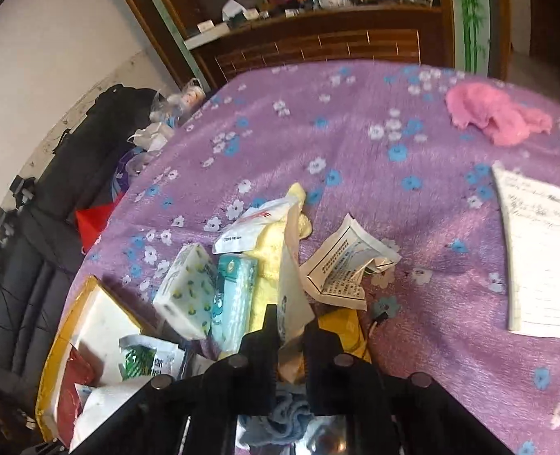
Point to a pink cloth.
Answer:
(492, 116)

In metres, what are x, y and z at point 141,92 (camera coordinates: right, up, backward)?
(-0.792, 0.780, -1.123)

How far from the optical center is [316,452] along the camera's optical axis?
4.01 inches

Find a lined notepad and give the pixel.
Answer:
(553, 253)

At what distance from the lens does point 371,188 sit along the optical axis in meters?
0.26

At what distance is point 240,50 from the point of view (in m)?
0.99

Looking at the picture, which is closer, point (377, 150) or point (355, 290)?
point (355, 290)

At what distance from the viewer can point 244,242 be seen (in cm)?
20.4

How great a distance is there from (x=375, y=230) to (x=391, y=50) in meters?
0.95

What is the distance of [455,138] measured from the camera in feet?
0.85

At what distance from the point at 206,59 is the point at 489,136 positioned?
1.37 metres

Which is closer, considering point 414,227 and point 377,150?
point 414,227

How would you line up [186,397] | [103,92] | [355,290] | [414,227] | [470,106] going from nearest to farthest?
[186,397]
[355,290]
[414,227]
[470,106]
[103,92]

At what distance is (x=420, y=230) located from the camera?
0.21m

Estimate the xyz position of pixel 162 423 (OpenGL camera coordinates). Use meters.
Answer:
(-0.036, -0.057, -0.051)

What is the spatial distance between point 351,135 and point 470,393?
0.32 metres

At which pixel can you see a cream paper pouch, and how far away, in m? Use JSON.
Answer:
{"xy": [290, 281], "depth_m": 0.118}

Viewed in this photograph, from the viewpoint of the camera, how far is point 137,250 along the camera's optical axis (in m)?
0.30

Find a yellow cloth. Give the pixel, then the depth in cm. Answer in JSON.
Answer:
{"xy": [266, 256], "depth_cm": 20.0}

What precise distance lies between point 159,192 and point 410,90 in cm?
45.6

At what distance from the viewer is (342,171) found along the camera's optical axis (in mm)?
281
